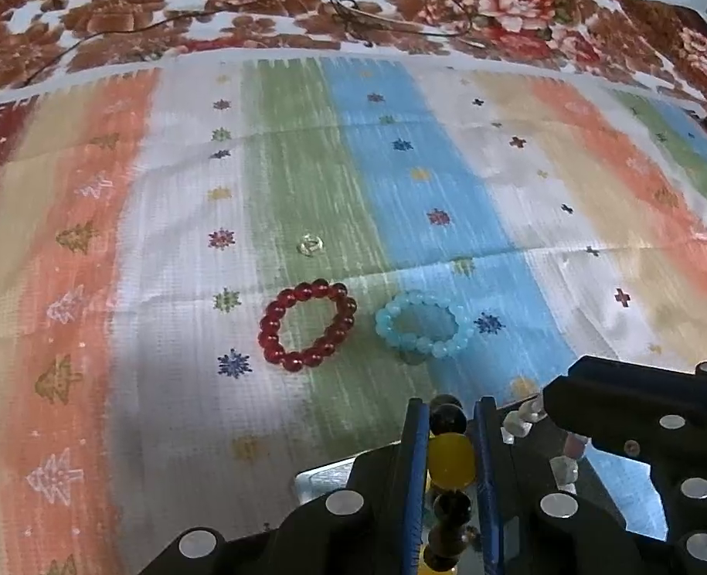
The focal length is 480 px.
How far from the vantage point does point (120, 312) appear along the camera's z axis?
32.0 cm

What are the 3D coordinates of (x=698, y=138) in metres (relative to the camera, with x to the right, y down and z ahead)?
(0.622, -0.287, 0.676)

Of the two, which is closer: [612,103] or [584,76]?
[612,103]

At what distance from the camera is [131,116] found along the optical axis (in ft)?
1.594

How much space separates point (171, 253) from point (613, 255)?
0.403 meters

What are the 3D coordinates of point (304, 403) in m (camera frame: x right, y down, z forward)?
(-0.032, 0.073, 0.295)

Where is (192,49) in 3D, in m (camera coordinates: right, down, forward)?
(-0.252, -0.343, 0.608)

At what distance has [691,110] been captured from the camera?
0.776 m

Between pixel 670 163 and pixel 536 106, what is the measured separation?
221 mm

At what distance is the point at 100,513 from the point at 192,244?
0.711ft

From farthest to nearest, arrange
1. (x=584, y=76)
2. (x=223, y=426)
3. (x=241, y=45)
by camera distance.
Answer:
(x=584, y=76) → (x=241, y=45) → (x=223, y=426)

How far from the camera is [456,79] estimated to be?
62.6 centimetres

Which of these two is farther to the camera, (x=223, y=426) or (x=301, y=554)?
(x=223, y=426)

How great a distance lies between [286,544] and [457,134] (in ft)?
1.699

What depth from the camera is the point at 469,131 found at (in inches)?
20.78

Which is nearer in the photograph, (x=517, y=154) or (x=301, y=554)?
(x=301, y=554)

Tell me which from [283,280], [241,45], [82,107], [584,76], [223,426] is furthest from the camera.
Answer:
[584,76]

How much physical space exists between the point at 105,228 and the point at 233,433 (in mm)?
221

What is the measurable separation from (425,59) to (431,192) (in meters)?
0.342

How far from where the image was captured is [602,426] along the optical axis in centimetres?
11.8

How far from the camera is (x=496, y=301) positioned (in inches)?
14.28

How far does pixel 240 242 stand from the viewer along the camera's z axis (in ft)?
1.238

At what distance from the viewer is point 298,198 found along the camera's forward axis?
41.9cm
